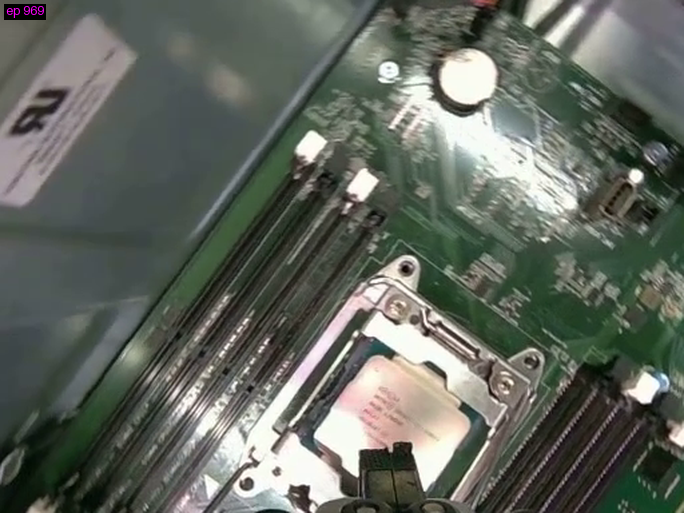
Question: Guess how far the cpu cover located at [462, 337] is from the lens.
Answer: Its depth is about 7.2 inches.

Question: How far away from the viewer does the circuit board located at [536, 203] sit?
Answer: It's roughly 7.4 inches from the lens.

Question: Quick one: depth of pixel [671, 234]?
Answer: I'd estimate 7.4 inches.

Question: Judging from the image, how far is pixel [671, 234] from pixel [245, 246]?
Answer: Looks like 6.0 inches.

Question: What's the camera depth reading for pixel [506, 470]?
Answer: The depth is 7.2 inches.

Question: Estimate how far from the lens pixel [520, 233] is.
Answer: 7.4 inches, roughly.

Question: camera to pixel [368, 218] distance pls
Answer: 6.9 inches or so.

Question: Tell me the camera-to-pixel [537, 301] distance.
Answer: About 7.4 inches.

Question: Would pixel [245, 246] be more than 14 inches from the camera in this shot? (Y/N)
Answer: N

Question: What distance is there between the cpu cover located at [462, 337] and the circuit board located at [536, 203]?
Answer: Best guess: 2.2 inches.

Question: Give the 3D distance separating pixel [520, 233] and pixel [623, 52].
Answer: Close to 3.4 inches.

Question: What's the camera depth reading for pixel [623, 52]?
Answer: I'd estimate 8.0 inches.

